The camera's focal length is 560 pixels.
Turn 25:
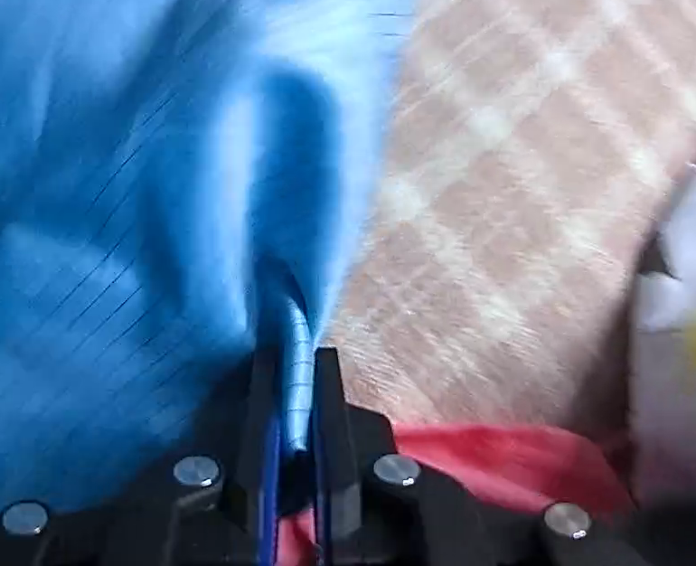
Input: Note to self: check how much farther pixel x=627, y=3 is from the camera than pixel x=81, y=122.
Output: Approx. 5.8cm
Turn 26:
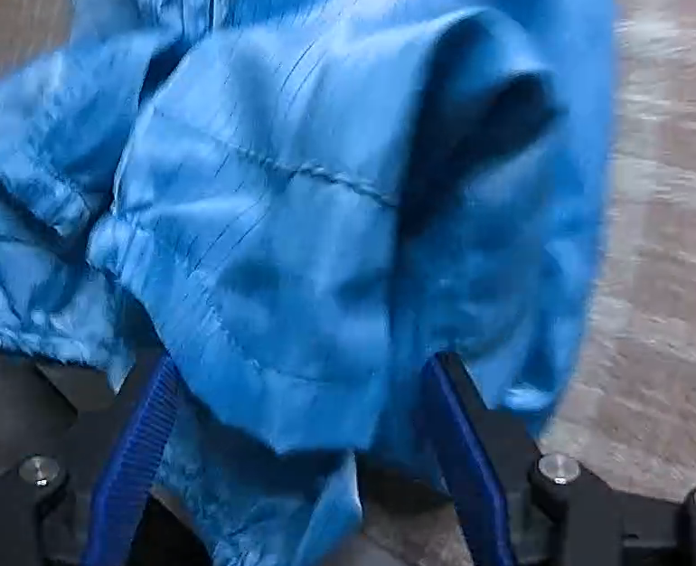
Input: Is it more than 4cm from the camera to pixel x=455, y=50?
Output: Yes
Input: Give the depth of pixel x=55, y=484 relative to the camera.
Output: Approx. 6.9cm
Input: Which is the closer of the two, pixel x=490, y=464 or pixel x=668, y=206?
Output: Pixel x=490, y=464
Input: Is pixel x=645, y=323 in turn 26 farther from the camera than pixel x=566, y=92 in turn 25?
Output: No
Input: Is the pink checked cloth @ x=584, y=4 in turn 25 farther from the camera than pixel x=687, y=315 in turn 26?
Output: Yes
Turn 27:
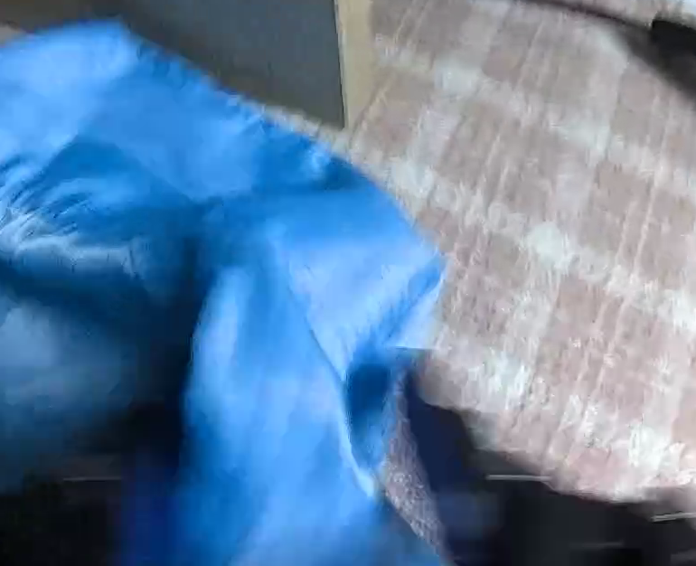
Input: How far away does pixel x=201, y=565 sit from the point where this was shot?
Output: Approx. 8.1cm
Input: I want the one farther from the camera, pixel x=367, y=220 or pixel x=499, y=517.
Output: Pixel x=367, y=220
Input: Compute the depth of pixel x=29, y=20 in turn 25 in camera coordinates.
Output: Approx. 14.2cm
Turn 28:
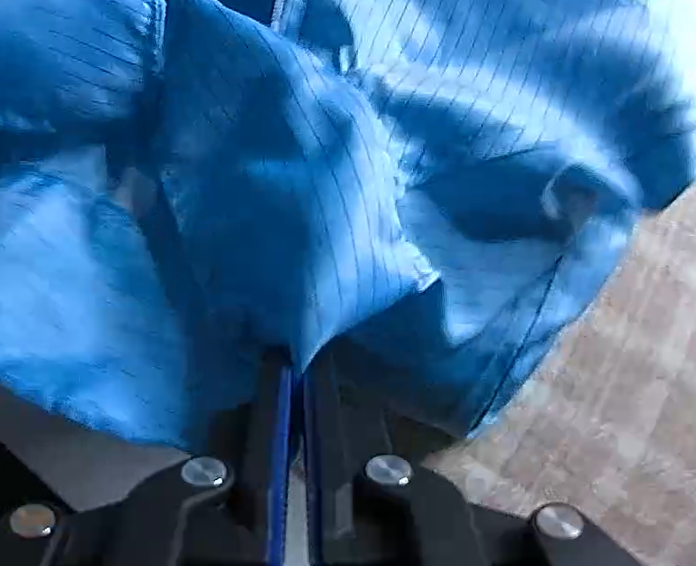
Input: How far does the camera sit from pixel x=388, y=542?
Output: Approx. 7.4cm
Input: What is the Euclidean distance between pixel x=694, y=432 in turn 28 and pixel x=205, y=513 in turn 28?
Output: Approx. 24.0cm
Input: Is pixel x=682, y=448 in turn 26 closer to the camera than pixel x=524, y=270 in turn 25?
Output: Yes
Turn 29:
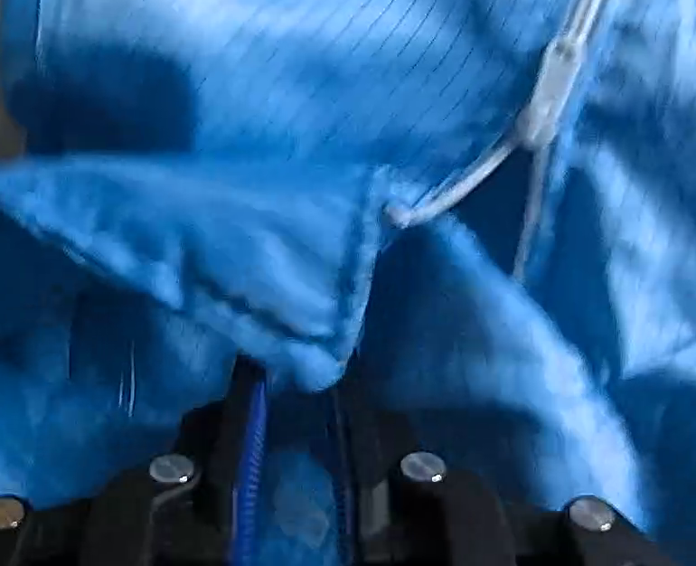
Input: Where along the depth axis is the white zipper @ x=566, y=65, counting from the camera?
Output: Approx. 12.2cm
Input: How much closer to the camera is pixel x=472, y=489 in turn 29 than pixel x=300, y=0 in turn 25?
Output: 5.8cm
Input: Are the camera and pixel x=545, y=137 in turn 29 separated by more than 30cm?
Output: No
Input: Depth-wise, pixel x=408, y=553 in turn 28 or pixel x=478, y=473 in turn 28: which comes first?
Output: Pixel x=408, y=553 in turn 28
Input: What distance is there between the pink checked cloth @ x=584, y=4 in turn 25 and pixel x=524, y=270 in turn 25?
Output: Approx. 11.5cm
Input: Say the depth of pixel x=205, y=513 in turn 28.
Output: Approx. 7.6cm
